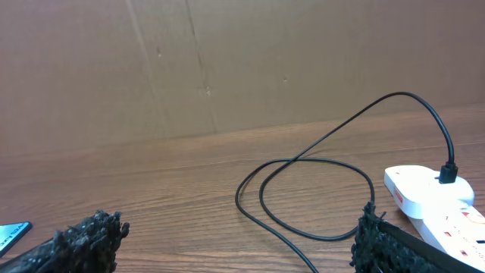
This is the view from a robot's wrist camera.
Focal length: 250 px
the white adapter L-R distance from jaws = Right: 8.3 inches.
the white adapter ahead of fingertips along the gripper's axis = 5.5 inches.
